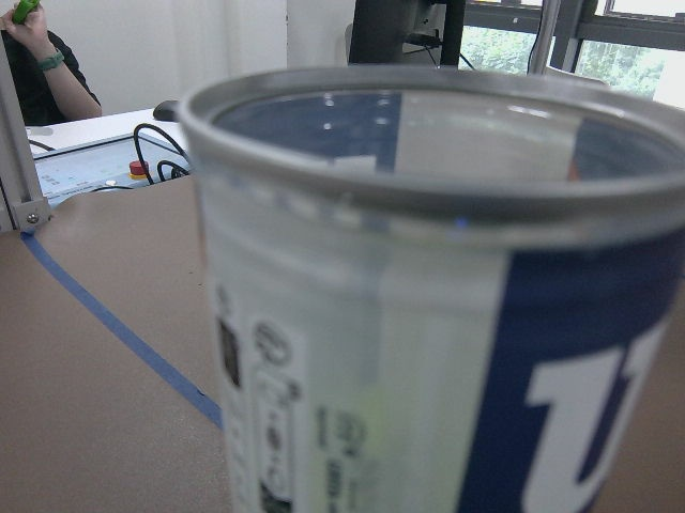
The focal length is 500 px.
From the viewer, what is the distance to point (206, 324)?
1.195 feet

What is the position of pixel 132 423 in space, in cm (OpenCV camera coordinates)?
(-12.0, 9.5, 28.3)

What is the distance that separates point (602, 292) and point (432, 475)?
2.33 inches

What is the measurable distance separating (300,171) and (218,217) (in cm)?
2.5

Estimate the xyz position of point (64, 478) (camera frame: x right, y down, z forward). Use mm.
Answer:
(-141, 112, 251)

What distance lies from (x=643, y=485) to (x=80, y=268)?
42.7 cm

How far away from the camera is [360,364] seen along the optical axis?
0.103 metres

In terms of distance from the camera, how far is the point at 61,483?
0.249m

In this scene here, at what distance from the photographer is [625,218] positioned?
119 millimetres

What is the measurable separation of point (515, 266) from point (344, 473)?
91 millimetres

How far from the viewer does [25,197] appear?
0.457 m

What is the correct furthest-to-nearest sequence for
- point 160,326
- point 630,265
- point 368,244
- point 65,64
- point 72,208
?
point 65,64 > point 72,208 > point 160,326 > point 630,265 > point 368,244

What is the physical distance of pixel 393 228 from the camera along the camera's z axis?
9.7 centimetres

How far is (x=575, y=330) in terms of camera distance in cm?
11.9

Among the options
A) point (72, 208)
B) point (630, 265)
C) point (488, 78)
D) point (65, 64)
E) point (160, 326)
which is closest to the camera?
point (630, 265)

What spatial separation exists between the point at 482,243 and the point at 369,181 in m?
0.027

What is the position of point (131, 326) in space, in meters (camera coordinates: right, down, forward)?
(-0.152, 0.049, 0.358)

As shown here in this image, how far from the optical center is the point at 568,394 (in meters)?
0.129

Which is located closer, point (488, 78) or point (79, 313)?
point (488, 78)

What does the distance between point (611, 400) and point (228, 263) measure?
12.1cm

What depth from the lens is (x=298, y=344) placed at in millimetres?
106

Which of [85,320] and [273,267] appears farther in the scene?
[85,320]

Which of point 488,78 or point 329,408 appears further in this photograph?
point 488,78
